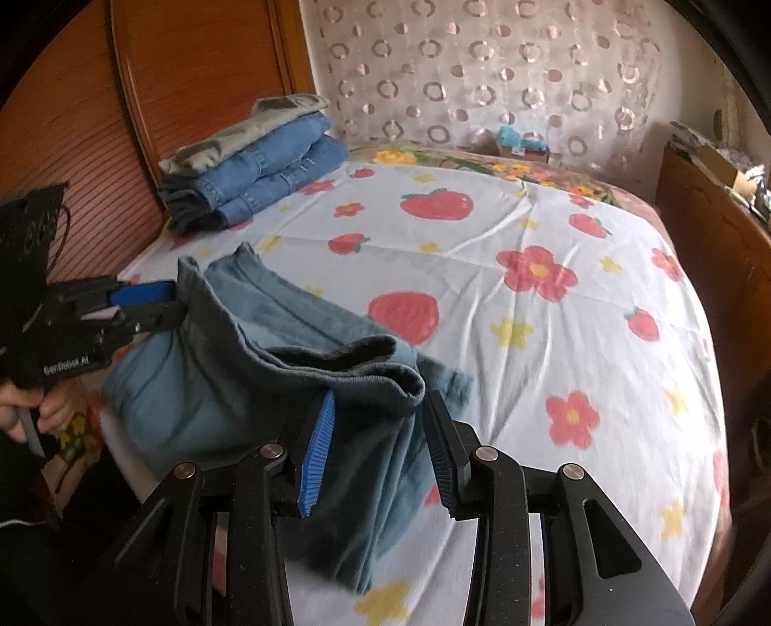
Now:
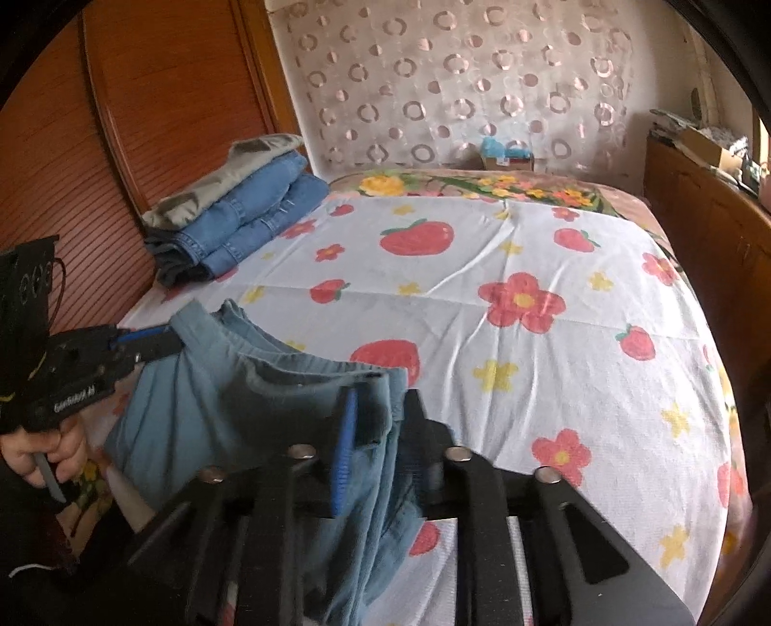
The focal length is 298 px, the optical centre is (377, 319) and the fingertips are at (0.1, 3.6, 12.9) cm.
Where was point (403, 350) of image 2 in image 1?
[422, 301]
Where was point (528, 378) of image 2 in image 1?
[542, 339]
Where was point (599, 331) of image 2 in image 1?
[609, 307]
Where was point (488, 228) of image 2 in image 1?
[506, 203]
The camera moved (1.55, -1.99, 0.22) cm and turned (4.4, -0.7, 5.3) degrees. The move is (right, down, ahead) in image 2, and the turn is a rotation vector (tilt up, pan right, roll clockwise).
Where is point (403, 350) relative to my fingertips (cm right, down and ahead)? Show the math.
Match in image 1: (422, 301)
Lens distortion: small
Corrected for the turn = (422, 301) rotated by (-4.4, 0.7, -5.3) degrees = (425, 320)
Parallax in y = 320 - 350 = -30 px
Pixels from centre = 320 - 319 = 1 px
Depth = (focal length * move down - pixels from centre * move ahead) / parallax = (298 * (-1.99) - 1 * 0.22) / (-30) = (-593.02 - 0.22) / (-30) = -593.24 / (-30) = 19.8 cm
Right of the camera = (x - centre x) * depth / focal length = (403 - 377) * 19.8 / 298 = 1.7 cm
Down from the camera = (y - centre y) * depth / focal length = (350 - 319) * 19.8 / 298 = 2.1 cm
From the fingertips = (right, down, depth) - fingertips = (1.7, 2.1, 19.8) - (0.1, 3.6, 12.9) = (1.6, -1.5, 6.9) cm
Between the fingers? no
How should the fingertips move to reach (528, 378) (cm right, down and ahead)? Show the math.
Match in image 1: (542, 339)
Lens distortion: too large to triangulate
Depth by eye ~ 15.9 cm
Right of the camera ~ 9.0 cm
Down from the camera ~ 3.5 cm
From the fingertips = (right, down, depth) - fingertips = (9.0, 3.5, 15.9) - (0.1, 3.6, 12.9) = (8.9, -0.1, 3.0) cm
Between the fingers? no
